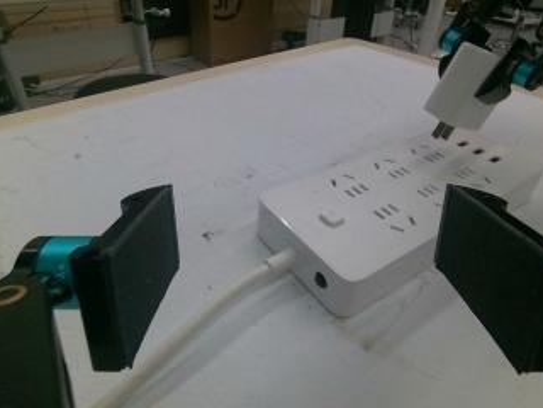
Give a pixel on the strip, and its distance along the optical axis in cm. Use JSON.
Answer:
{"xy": [389, 211], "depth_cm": 22.4}

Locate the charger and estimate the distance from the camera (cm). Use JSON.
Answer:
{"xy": [462, 84], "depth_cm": 24.2}

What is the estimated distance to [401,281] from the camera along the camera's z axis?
0.211 m

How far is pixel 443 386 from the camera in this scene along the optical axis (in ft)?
0.554

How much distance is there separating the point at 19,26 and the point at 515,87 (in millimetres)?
2227

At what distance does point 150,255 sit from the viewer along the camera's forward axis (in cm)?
8.5

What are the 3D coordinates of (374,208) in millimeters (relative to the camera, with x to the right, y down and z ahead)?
(63, 3, 226)

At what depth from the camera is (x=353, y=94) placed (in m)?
0.461

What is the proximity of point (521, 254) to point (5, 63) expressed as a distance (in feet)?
5.913

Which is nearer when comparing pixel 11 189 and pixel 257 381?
pixel 257 381

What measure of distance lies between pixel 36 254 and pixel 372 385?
0.495 ft

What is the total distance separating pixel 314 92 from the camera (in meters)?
0.458

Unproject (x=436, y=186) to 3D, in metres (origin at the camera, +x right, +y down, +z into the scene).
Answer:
(0.112, -0.012, 0.249)

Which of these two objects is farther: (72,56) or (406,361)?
(72,56)

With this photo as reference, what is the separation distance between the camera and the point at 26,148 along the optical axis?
322 mm

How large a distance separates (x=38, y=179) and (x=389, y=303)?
0.887ft

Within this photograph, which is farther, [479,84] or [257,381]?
[479,84]

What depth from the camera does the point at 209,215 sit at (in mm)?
260

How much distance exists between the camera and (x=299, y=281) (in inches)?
8.49
